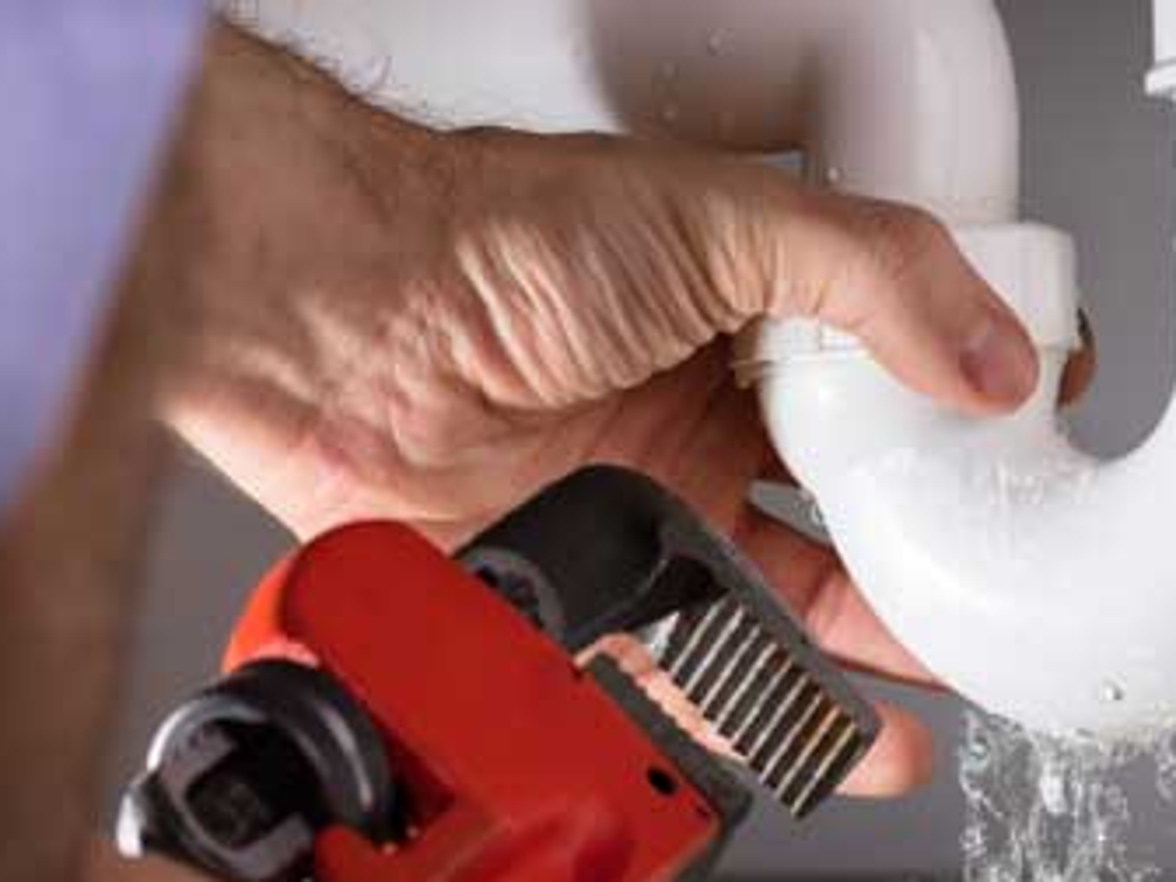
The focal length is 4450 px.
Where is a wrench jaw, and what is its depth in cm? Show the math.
Pixel: (684, 624)
Edge pixels: (523, 505), (859, 761)
Span in the image = sqrt((859 - 523)**2 + (761 - 505)**2) = 422 px
True span ~ 6.0 cm
Depth = focal length * true span / span in the image = 4450 * 6.0 / 422 = 63.3 cm
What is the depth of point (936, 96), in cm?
67.4
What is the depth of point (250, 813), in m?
0.55
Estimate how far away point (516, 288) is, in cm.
68.1
